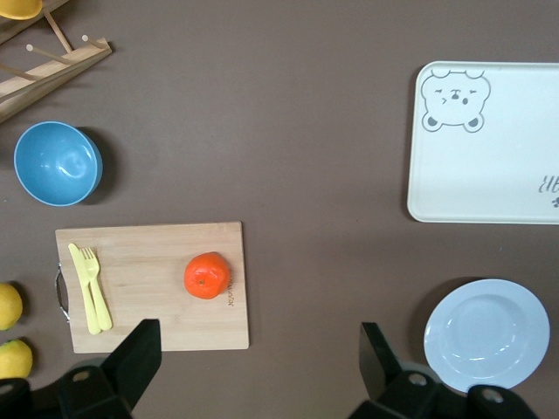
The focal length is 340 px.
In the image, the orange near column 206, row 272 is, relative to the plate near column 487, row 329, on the left.
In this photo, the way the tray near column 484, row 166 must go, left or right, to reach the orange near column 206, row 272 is left.
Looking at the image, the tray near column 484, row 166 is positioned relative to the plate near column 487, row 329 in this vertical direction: up.
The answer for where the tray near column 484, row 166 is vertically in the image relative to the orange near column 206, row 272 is up.
